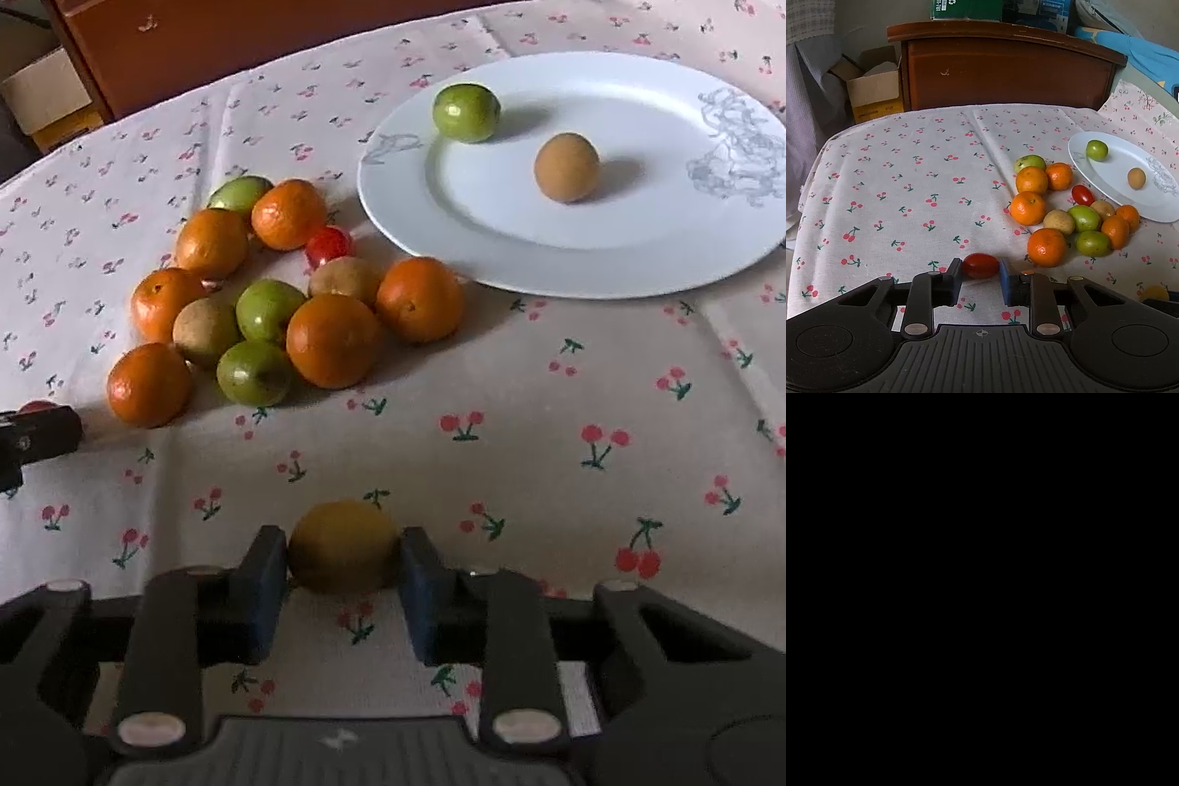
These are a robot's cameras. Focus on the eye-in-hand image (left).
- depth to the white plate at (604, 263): 218 millimetres
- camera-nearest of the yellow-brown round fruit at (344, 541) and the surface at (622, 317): the yellow-brown round fruit at (344, 541)
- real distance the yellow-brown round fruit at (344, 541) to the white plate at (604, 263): 143 millimetres
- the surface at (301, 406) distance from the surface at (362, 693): 101 millimetres
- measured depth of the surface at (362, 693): 151 millimetres
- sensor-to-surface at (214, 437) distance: 218 millimetres
